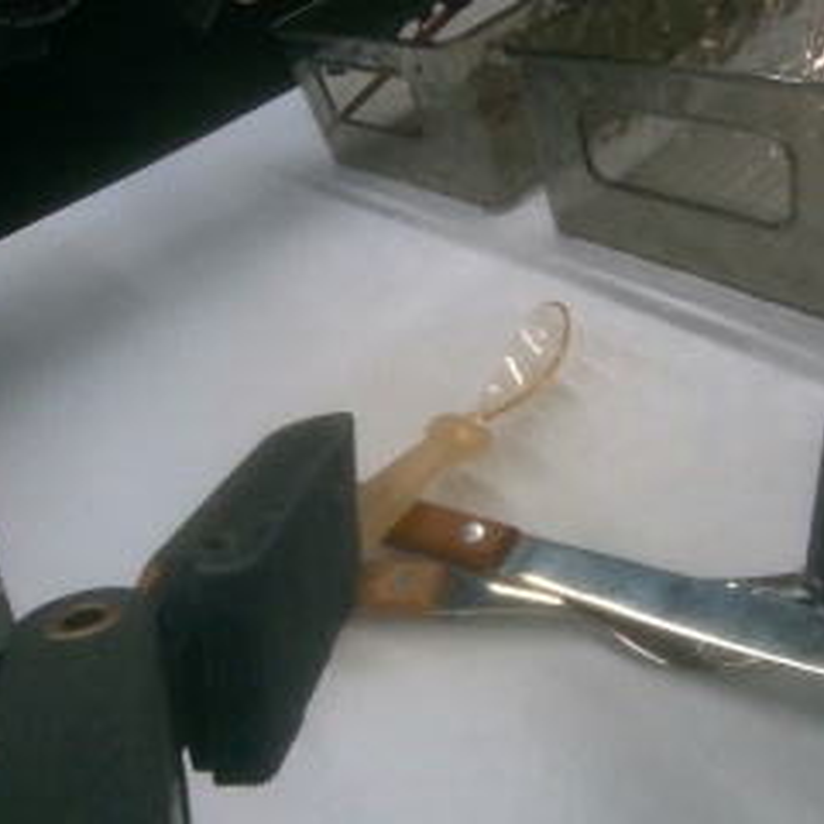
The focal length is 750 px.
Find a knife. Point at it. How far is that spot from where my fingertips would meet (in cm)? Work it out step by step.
Where the fingertips would meet: pixel (576, 455), depth ≈ 11.2 cm
Knife: pixel (746, 623), depth ≈ 16.3 cm
Forward = object depth − fingertip depth = 16.3 − 11.2 = 5.1 cm
Right of the fingertips ≈ 4.1 cm
Down from the fingertips ≈ 4.0 cm
Distance = √(forward² + right² + down²) = √(5.1² + 4.1² + 4.0²) = 7.7 cm
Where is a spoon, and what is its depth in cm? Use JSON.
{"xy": [461, 437], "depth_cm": 21.1}
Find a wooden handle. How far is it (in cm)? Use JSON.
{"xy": [472, 540], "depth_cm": 19.3}
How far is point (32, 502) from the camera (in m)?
0.273
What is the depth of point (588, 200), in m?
0.284
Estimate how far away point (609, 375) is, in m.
0.245
